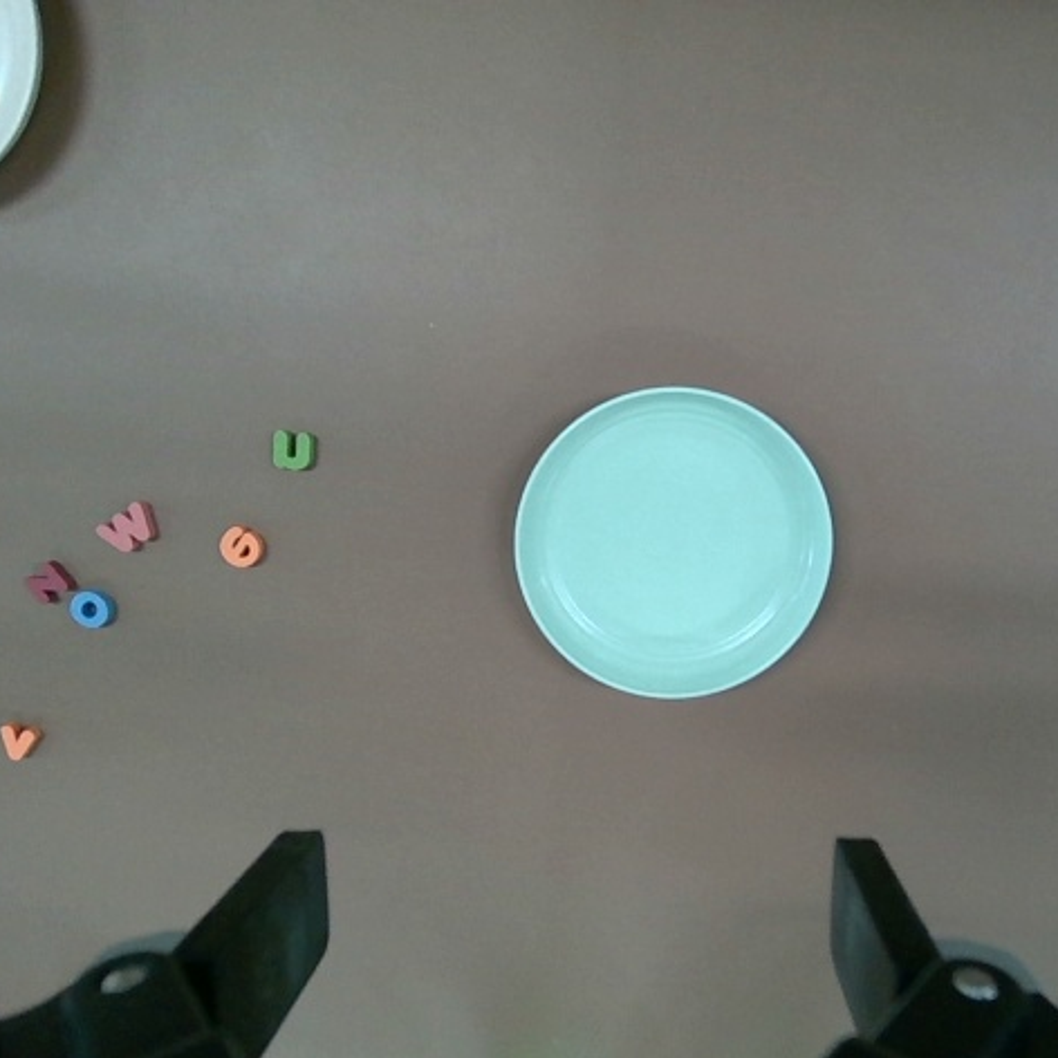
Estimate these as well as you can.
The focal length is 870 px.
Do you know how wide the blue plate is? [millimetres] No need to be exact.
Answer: 197 mm
